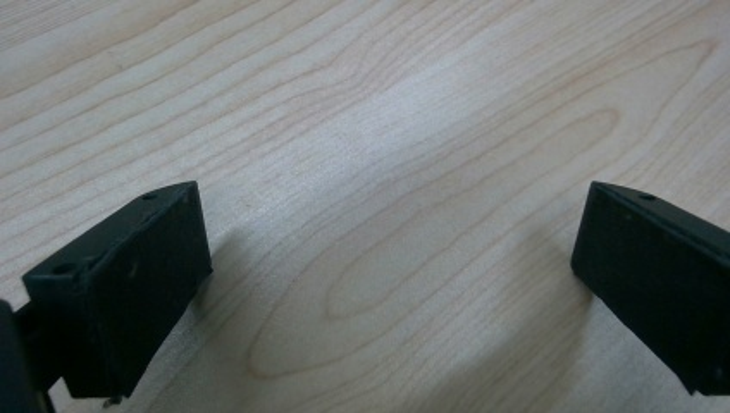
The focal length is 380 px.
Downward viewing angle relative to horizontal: 69 degrees
